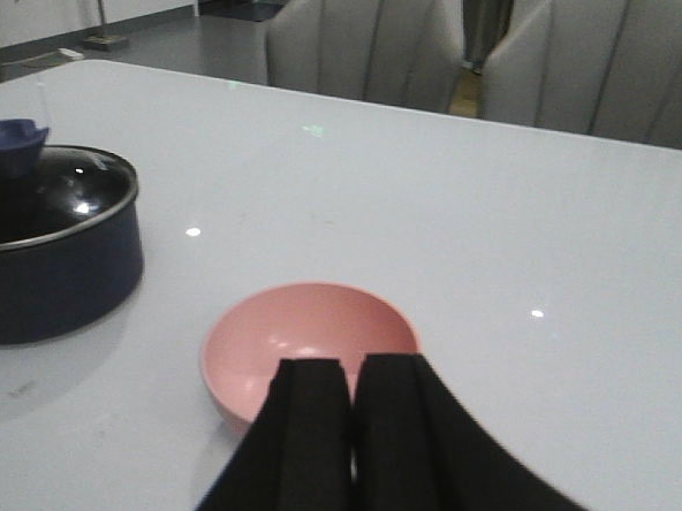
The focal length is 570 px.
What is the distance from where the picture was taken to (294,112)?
0.885 meters

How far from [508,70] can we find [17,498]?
1.115 metres

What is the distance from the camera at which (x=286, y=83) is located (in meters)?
1.386

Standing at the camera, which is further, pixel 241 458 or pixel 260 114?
pixel 260 114

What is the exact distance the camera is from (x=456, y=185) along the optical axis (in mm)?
679

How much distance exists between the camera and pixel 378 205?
631 mm

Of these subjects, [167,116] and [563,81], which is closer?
[167,116]

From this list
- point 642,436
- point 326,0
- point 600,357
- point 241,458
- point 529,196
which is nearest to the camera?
point 241,458

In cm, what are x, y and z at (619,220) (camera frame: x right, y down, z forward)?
(30.1, -3.8, 62.0)

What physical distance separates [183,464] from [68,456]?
70 millimetres

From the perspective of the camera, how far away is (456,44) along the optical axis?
1.211 metres

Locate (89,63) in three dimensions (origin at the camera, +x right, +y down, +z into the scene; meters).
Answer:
(-0.472, -0.360, 1.065)

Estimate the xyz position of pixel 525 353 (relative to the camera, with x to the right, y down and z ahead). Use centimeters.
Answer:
(14.1, 7.5, 43.7)

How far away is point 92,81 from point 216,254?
24.35 inches

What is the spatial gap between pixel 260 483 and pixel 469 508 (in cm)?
2.7

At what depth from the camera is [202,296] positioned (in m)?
0.480

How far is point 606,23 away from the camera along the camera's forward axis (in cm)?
116.0

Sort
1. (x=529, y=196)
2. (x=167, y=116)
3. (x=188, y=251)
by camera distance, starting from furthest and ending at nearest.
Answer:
(x=167, y=116) > (x=529, y=196) > (x=188, y=251)

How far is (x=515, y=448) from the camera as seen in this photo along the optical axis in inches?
14.34

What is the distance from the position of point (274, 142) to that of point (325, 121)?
11.3 centimetres

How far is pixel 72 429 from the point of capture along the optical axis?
0.363 m

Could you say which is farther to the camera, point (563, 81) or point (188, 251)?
point (563, 81)

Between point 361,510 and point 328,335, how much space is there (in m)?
0.327
